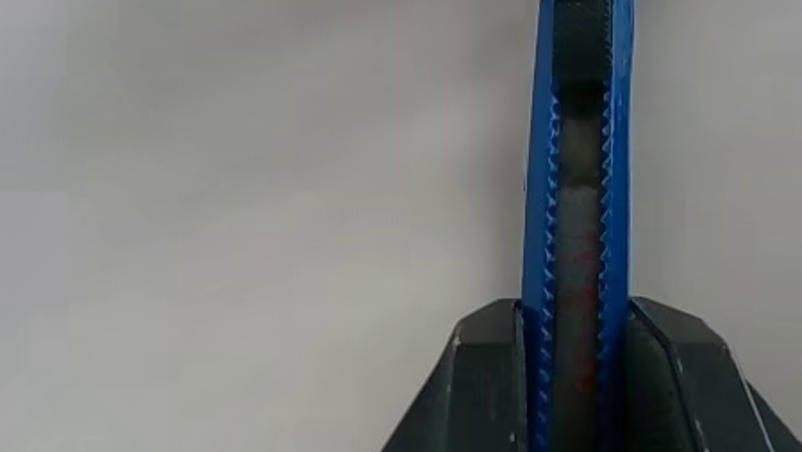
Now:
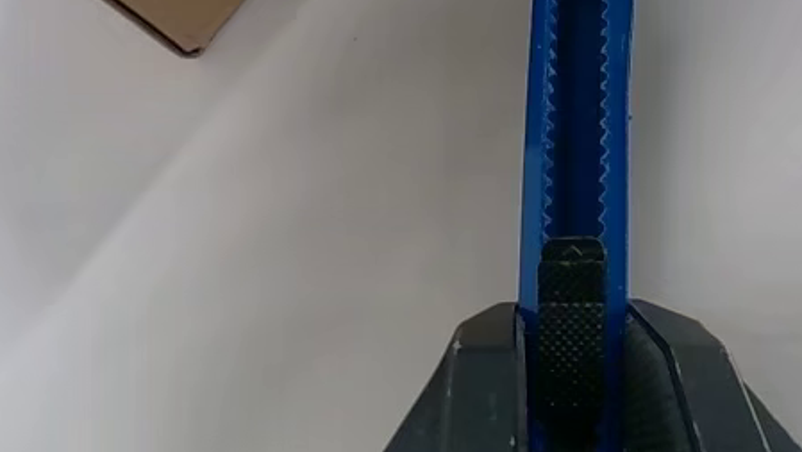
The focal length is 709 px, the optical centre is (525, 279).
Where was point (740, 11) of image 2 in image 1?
out of view
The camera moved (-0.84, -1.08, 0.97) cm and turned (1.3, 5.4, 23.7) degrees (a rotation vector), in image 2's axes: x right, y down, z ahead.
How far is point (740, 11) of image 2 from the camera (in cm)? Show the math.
In image 1: out of view, so can't triangulate
Estimated depth ≈ 10.9 cm
